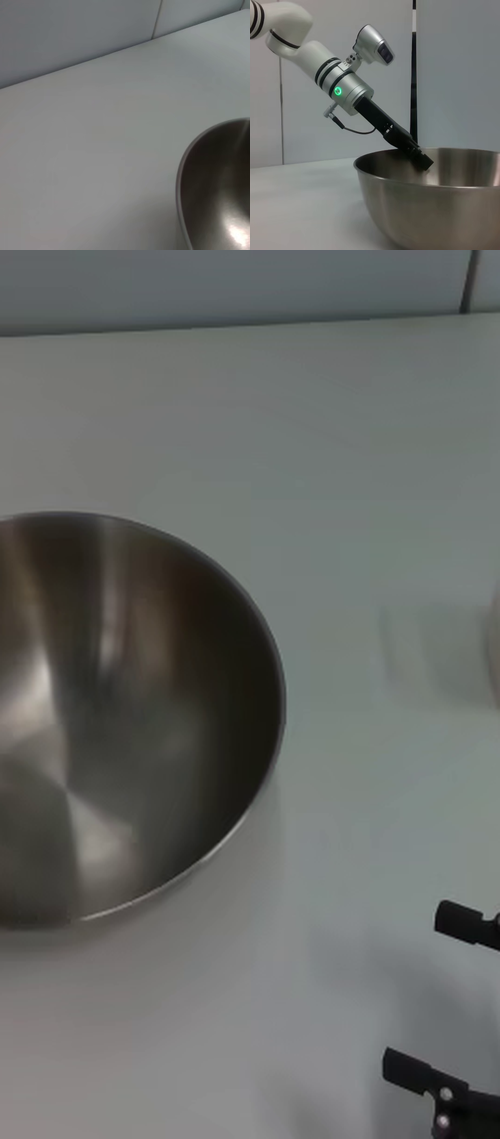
Query: Which is the more distant of the bowl at (450, 209) and the spot at (413, 13)?
Result: Probably the spot at (413, 13).
Query: Distance of the bowl at (450, 209) relative to the spot at (357, 88) in m? A rough figure will do.
Result: They're about 0.27 m apart.
Query: Please report the distance between the lens and the spot at (357, 88). Give it in m. A rough figure will do.
Result: Looks like 0.50 m.
Query: Which is farther out, the spot at (302, 189) or the spot at (460, 141)?
Result: the spot at (460, 141)
Query: camera to the spot at (440, 133) longer than camera to the spot at (301, 181)? Yes or no?
Result: Yes
Query: How far into the scene is the spot at (438, 101), counting from the camera in m? A rough figure will do.
Result: About 0.93 m.
